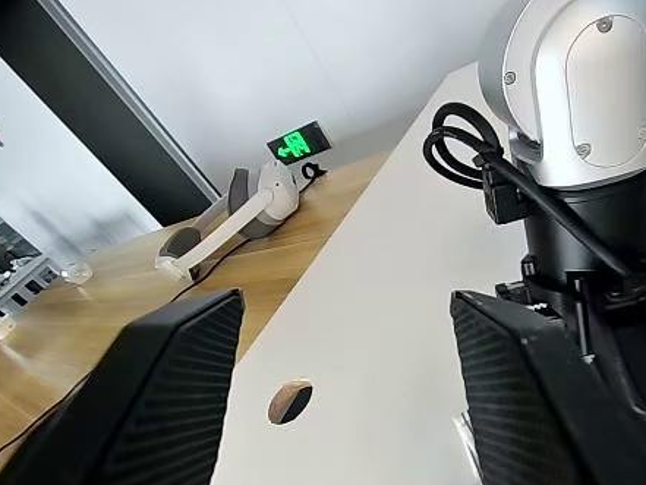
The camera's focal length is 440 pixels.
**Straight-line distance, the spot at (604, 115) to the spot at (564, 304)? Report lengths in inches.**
3

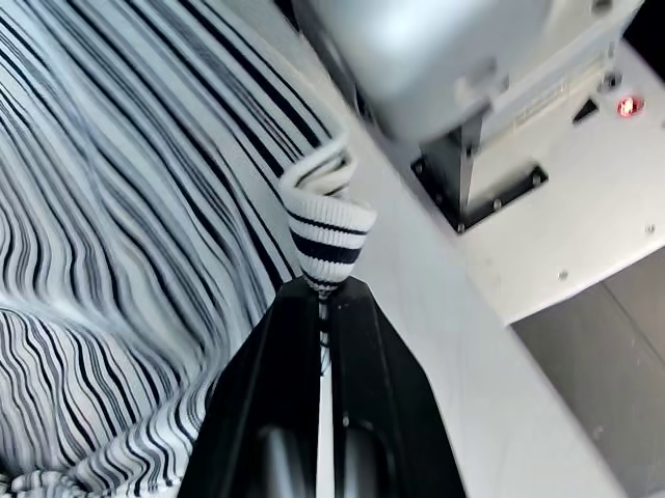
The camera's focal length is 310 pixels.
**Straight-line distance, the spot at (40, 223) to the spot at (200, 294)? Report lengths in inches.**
4

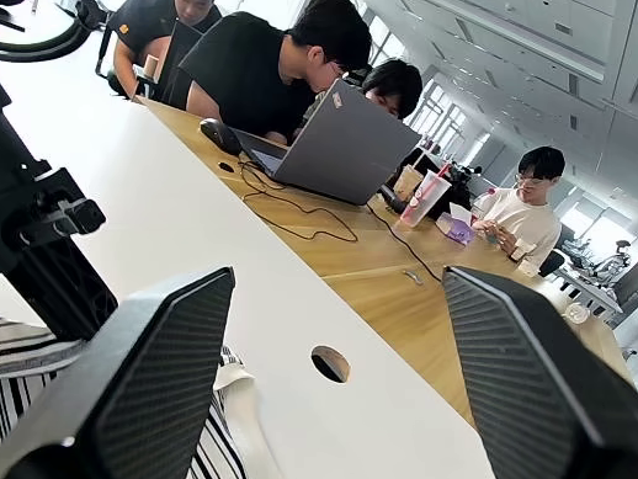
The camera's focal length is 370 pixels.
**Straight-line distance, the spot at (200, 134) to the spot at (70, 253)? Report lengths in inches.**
25

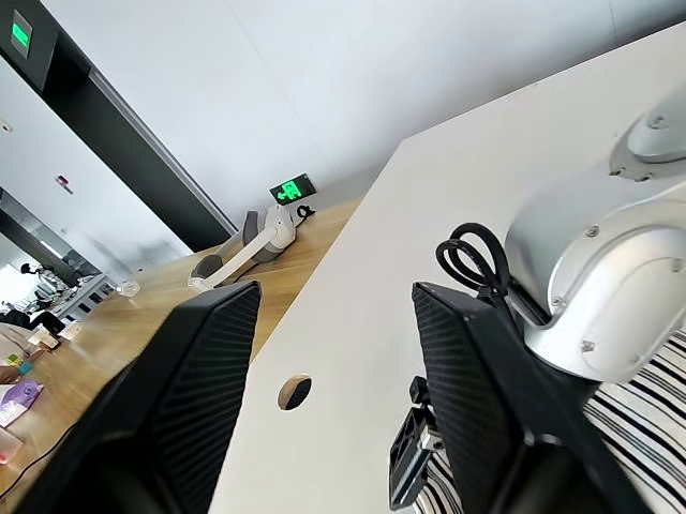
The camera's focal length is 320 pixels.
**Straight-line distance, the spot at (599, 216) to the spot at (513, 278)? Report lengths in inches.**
2

